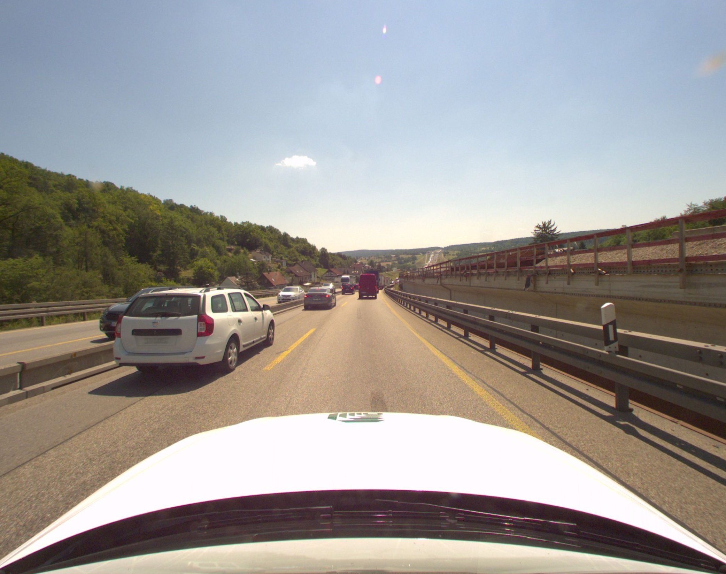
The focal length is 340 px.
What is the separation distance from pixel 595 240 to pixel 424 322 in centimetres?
697

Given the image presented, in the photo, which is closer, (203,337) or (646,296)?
(203,337)

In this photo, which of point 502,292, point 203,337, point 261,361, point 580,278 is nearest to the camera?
point 203,337

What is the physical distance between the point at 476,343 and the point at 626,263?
6.81 m

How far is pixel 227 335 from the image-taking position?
225 inches

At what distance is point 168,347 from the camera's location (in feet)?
15.4

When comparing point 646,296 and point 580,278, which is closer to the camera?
point 646,296

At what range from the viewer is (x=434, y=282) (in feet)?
136

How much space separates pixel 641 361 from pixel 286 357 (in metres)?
5.79

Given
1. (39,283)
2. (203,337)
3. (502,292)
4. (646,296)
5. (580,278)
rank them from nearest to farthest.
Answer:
(203,337)
(646,296)
(580,278)
(502,292)
(39,283)

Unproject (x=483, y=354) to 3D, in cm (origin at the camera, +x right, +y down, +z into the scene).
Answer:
(258, 145, 742)

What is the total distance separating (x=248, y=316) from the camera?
701cm

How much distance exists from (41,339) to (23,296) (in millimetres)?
49569

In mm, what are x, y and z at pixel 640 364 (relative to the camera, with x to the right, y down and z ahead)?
(2776, 768, 3501)

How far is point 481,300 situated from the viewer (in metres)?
28.4

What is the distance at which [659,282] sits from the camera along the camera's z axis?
10.6 metres

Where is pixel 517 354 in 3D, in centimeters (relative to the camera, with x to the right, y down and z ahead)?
(361, 158, 811)

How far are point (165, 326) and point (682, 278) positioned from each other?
12.6 meters

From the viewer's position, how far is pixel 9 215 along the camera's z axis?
51.5 meters

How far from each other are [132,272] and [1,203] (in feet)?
68.5

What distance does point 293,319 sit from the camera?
15.4 m

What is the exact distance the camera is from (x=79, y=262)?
63597 millimetres

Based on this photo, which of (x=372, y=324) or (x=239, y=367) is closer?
(x=239, y=367)
